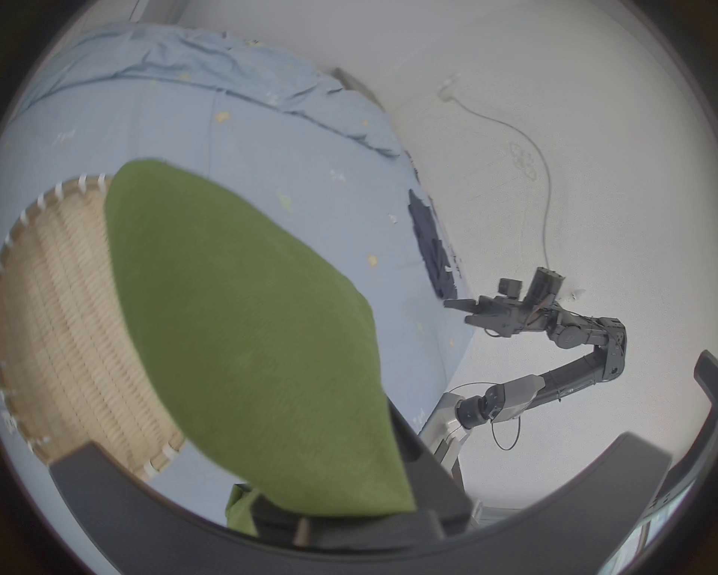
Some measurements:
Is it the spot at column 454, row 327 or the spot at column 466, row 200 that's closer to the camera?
spot at column 454, row 327

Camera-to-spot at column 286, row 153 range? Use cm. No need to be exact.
35

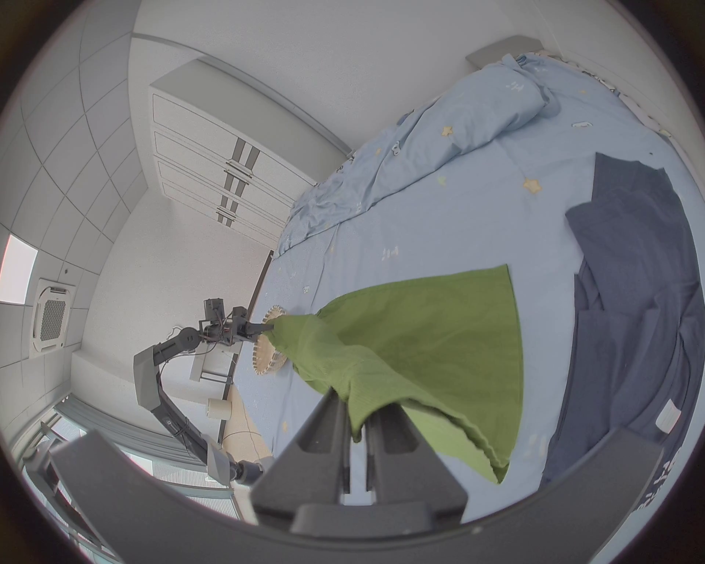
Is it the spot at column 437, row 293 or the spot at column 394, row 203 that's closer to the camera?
spot at column 437, row 293

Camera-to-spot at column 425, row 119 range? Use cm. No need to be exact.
45

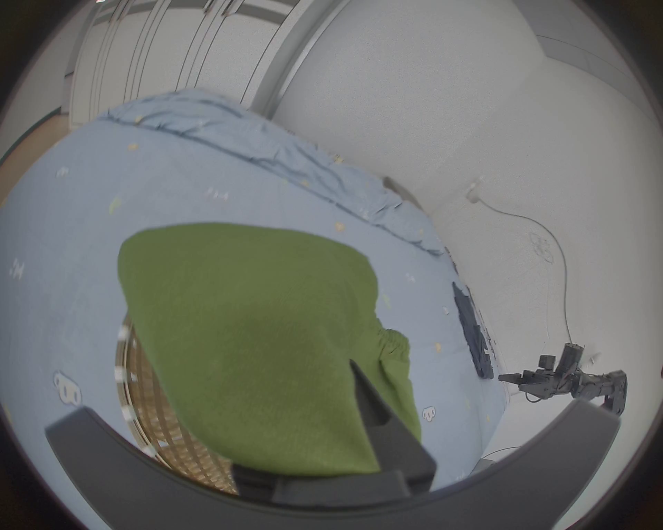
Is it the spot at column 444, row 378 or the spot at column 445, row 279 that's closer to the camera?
spot at column 444, row 378

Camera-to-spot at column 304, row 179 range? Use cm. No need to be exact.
54

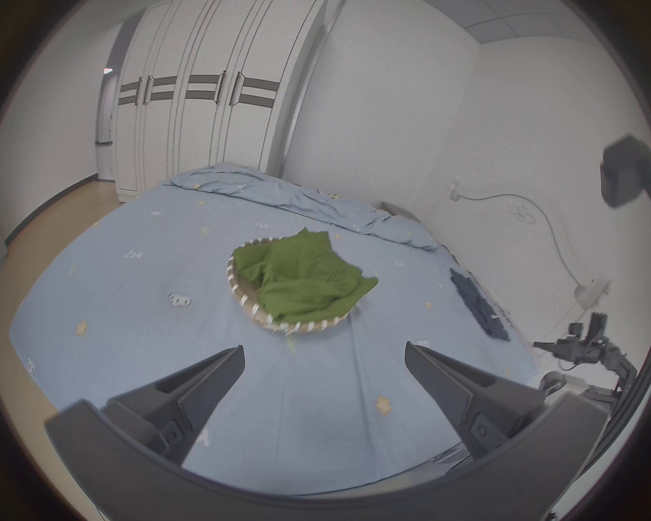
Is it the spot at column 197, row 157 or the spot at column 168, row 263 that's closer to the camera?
spot at column 168, row 263

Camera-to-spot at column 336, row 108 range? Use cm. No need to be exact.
131

